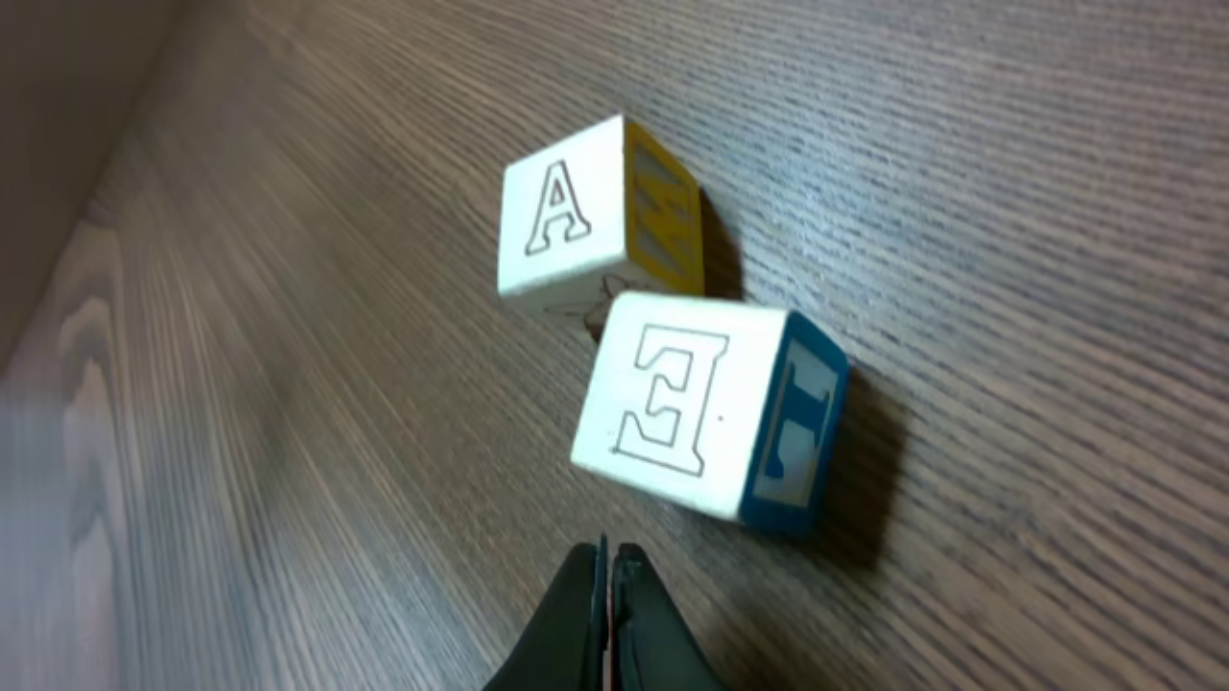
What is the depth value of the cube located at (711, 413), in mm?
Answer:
87 millimeters
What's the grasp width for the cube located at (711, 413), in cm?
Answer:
4.0 centimeters
